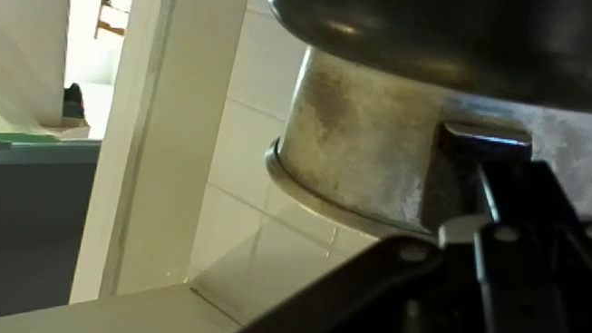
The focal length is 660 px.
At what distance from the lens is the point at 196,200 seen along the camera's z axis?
3.092ft

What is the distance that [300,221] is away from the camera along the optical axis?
78.5 centimetres

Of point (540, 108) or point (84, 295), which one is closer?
point (540, 108)

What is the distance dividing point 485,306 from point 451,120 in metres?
0.111

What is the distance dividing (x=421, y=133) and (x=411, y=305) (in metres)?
0.100

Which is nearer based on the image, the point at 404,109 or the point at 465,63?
the point at 465,63

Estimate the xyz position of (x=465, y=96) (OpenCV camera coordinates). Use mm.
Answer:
(52, -21, 198)

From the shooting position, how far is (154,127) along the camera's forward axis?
0.982 m

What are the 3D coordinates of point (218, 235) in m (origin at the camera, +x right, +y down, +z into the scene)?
(-0.097, 0.087, 0.888)

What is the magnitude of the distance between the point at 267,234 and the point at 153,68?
30.5 centimetres

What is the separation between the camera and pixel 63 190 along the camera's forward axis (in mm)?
3931

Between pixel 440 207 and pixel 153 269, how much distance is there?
851 mm

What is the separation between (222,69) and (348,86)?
68.6cm

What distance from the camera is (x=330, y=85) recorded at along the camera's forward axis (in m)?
0.223

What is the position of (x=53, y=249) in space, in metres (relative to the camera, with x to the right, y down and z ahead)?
(-1.281, 0.434, 3.856)

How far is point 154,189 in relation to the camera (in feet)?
3.257

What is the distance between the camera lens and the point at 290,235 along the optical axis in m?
0.798

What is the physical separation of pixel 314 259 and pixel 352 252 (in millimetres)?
57

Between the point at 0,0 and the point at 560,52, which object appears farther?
the point at 0,0

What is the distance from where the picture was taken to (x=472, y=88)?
18.7 cm

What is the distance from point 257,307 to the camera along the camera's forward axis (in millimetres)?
840

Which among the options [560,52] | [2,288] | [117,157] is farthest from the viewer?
[2,288]

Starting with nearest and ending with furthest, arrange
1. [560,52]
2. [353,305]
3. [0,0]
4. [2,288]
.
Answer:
[353,305] → [560,52] → [0,0] → [2,288]
